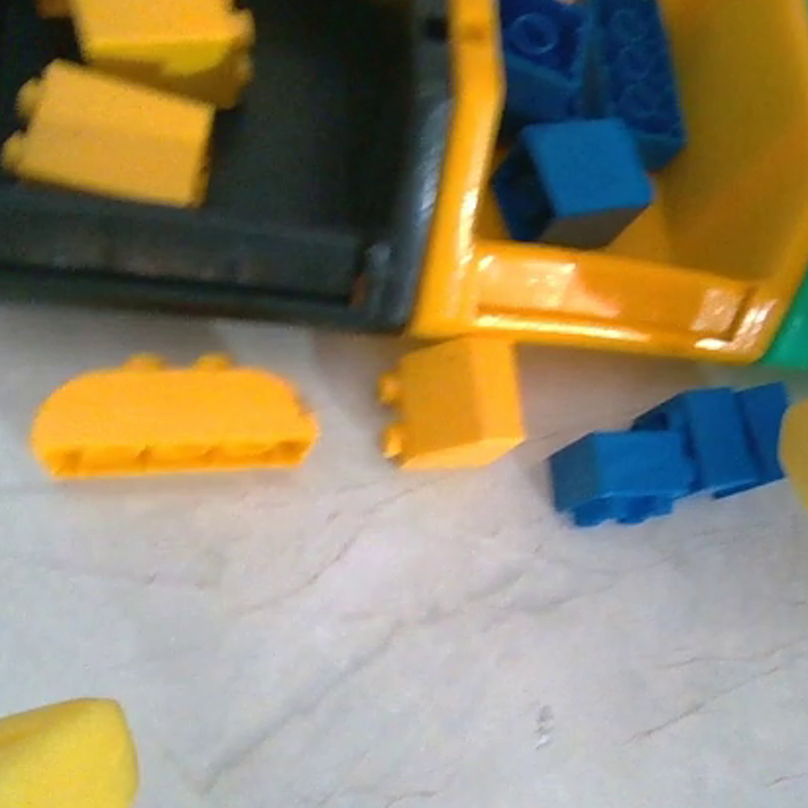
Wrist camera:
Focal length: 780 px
In the wrist image, what vertical offset does the yellow-orange bin near (700, 282) have from the end effector's pointing axis?
Just 0.6 inches up.

left or right of the gripper, the yellow cube lego near (115, 138)?
Left, no doubt.

how much left or right till im lined up with the yellow-orange bin near (700, 282)
Should be 2.3 inches to the right.

